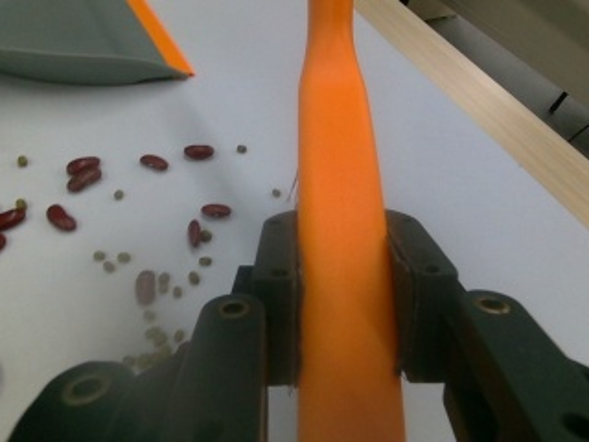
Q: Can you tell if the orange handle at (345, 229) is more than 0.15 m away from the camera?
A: Nope
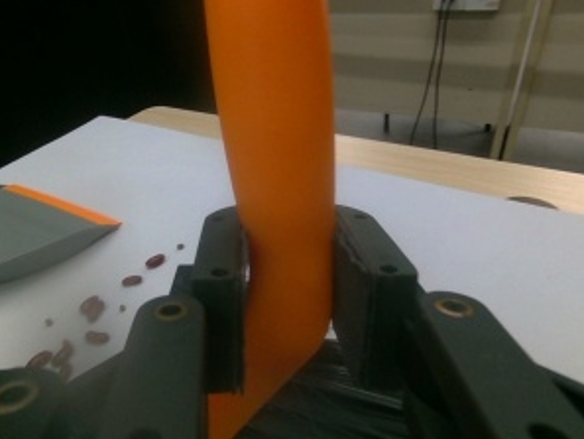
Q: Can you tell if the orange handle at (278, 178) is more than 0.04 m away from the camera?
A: Yep
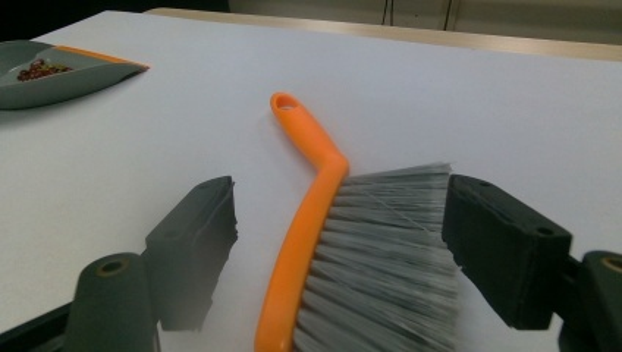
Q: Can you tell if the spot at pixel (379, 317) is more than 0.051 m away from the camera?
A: Yep
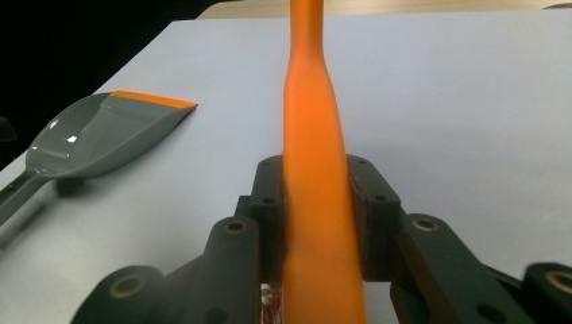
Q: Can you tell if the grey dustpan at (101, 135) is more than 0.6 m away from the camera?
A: Nope
